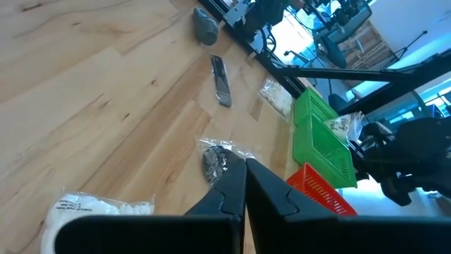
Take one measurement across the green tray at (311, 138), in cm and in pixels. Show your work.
Actual size ≈ 16.7 cm
Edge pixels: (296, 128), (354, 186)
Size in the image = √((354 - 296)² + (186 - 128)²) = 82 px
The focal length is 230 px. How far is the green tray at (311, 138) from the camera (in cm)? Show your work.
Depth = focal length × actual size / size in the image = 230 × 16.7 / 82 = 46.8 cm
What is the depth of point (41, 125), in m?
0.213
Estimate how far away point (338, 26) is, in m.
1.678
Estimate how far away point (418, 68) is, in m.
0.515
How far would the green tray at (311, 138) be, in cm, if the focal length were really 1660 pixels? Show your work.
Depth = focal length × actual size / size in the image = 1660 × 16.7 / 82 = 338.1 cm
